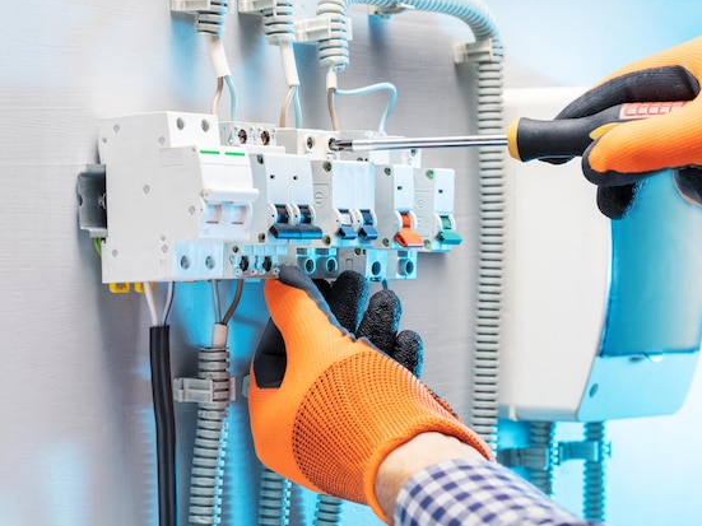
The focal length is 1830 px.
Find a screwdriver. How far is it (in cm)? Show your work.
Position in the image: (526, 133)
Edge pixels: (333, 150), (684, 102)
Apparent size = sqrt((684 - 333)**2 + (150 - 102)**2) = 354 px
True size ~ 18.8 cm
Depth = focal length * true size / apparent size = 1830 * 18.8 / 354 = 97.2 cm
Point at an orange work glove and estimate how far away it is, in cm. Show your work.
Position in the image: (333, 398)
Edge pixels: (266, 280), (386, 520)
Apparent size = sqrt((386 - 266)**2 + (520 - 280)**2) = 268 px
True size ~ 14.5 cm
Depth = focal length * true size / apparent size = 1830 * 14.5 / 268 = 99.0 cm
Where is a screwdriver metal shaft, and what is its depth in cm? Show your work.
Position in the image: (417, 143)
Edge pixels: (330, 145), (506, 139)
Apparent size = sqrt((506 - 330)**2 + (145 - 139)**2) = 176 px
True size ~ 10.6 cm
Depth = focal length * true size / apparent size = 1830 * 10.6 / 176 = 110.2 cm
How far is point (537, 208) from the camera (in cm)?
128.7
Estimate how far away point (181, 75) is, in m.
1.104
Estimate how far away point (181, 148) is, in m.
1.016
